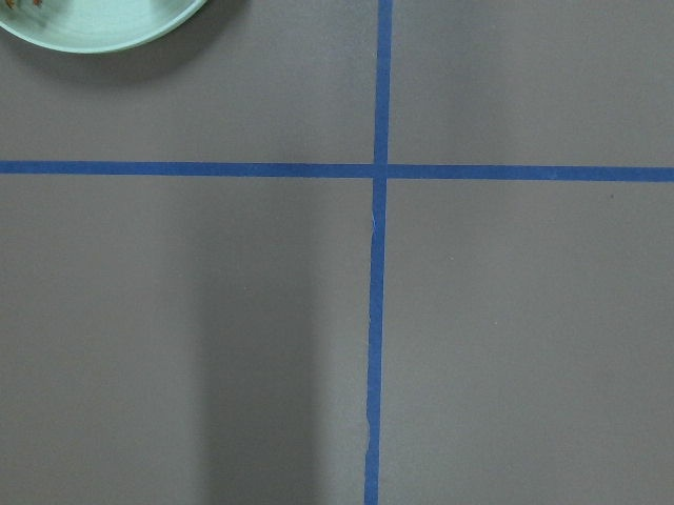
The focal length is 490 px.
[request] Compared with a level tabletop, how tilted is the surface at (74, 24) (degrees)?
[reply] 18
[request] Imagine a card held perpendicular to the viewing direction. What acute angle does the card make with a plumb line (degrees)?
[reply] 86
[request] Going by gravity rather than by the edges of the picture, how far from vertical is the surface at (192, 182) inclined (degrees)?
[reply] 90
